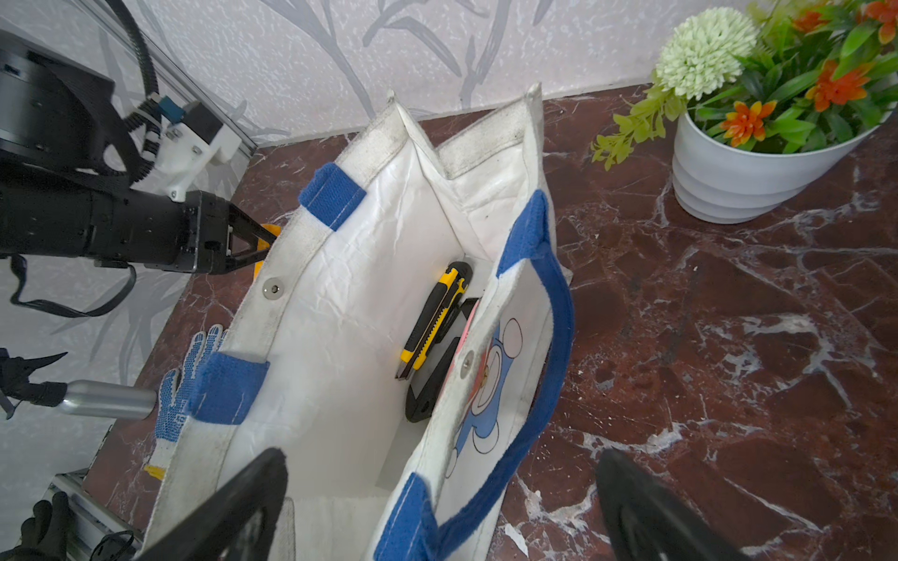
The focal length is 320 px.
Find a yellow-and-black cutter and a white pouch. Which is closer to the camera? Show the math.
Yellow-and-black cutter: pixel (450, 287), depth ≈ 39.4 cm
White pouch: pixel (372, 456), depth ≈ 32.8 cm
Compare the depths: 32.8 < 39.4
Closer: white pouch
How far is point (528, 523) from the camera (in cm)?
29.9
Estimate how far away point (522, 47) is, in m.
0.487
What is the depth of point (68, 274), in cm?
56.5
